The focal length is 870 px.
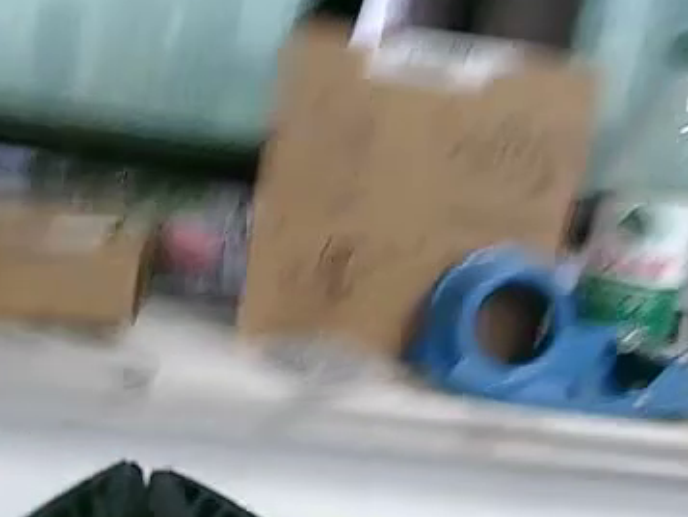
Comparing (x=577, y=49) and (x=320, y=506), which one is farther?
(x=577, y=49)

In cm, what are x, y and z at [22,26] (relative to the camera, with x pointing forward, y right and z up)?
(85.8, -32.0, 23.2)

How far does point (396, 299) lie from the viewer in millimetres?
563

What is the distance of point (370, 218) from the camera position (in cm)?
55.1

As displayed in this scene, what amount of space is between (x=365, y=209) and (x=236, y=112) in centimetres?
41.2

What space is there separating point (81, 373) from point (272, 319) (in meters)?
0.130

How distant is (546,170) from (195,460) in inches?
11.01

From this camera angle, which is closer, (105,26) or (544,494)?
(544,494)

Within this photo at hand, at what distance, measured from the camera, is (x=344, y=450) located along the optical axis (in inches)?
20.93

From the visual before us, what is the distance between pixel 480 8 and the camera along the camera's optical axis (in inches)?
28.06

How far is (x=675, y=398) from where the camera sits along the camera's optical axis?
576 millimetres

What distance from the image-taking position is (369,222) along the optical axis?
1.807 ft

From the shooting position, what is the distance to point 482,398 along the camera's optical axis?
55.1cm

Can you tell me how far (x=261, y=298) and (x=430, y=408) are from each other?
0.123m

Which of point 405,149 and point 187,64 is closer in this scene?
point 405,149

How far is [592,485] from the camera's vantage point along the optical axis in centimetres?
58.0

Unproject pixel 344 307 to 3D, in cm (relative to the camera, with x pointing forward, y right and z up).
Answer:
(55.8, 0.0, -3.1)
